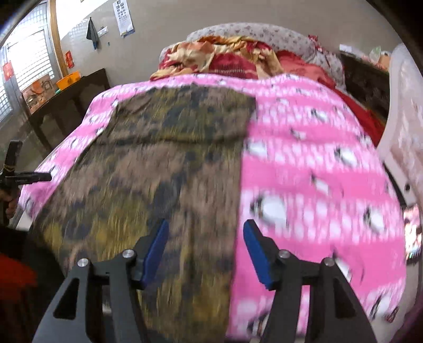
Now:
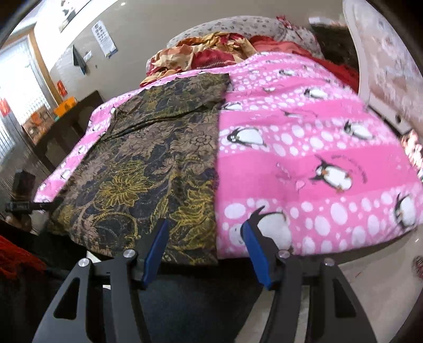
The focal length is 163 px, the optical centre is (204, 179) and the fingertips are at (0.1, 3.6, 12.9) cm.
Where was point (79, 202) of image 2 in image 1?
[68, 232]
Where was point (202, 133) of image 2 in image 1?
[221, 186]
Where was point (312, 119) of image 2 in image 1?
[339, 197]
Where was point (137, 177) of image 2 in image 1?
[137, 228]
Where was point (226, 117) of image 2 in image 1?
[250, 168]
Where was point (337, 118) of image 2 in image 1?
[361, 200]
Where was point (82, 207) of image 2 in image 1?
[71, 244]
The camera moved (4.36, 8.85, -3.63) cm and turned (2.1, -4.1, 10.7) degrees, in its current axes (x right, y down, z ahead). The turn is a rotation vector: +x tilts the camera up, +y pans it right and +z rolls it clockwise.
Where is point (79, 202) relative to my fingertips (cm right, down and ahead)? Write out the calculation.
Same point in image 1: (68, 232)
Lens distortion: too large to triangulate
Depth ~ 23.5 cm
Right of the camera ~ -23.6 cm
Down from the camera ~ 4.3 cm
Offset = (right, down, depth) - fingertips = (-23.6, 4.3, 23.5) - (0.1, 3.6, 12.9) = (-23.7, 0.7, 10.6) cm
Between the fingers? no
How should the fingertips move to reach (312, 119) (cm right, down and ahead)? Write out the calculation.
Same point in image 1: (339, 197)
Lens distortion: too large to triangulate
Depth ~ 20.3 cm
Right of the camera ~ 17.2 cm
Down from the camera ~ -9.7 cm
Offset = (right, down, depth) - fingertips = (17.2, -9.7, 20.3) - (0.1, 3.6, 12.9) = (17.1, -13.3, 7.4) cm
Between the fingers? no
